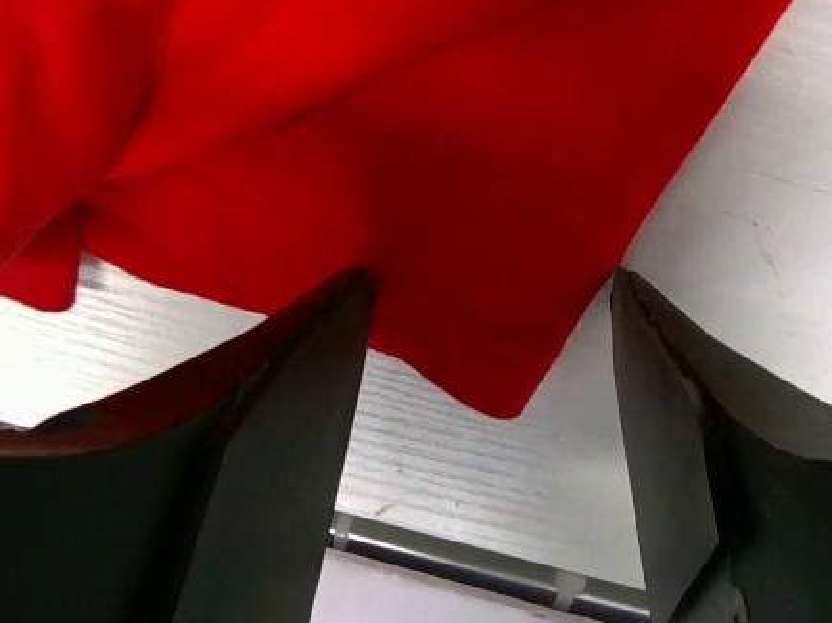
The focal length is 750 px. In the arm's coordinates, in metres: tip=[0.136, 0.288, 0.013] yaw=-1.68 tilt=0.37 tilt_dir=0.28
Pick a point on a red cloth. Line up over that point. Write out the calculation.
Red cloth: at (277, 12)
Going straight down, the gripper lands at: (490, 290)
Gap right in the picture ≈ -0.032 m
Gap up in the picture ≈ 0.057 m
Picture right, in the arm's axes = (cos(yaw), sin(yaw)) = (cos(-1.68), sin(-1.68)) = (-0.109, -0.994)
Picture up, in the arm's axes = (-sin(yaw), cos(yaw)) = (0.994, -0.109)
Move = gap right × picture right + gap up × picture up = -0.032 × (-0.109, -0.994) + 0.057 × (0.994, -0.109) = (0.060, 0.026) m
Target = tip + move = (0.136, 0.288) + (0.060, 0.026) = (0.196, 0.314) m
Distance to move = √(0.060² + 0.026²) = 0.065 m
Already lined up (within 0.02 m)? 0.065 ≥ 0.02, so no
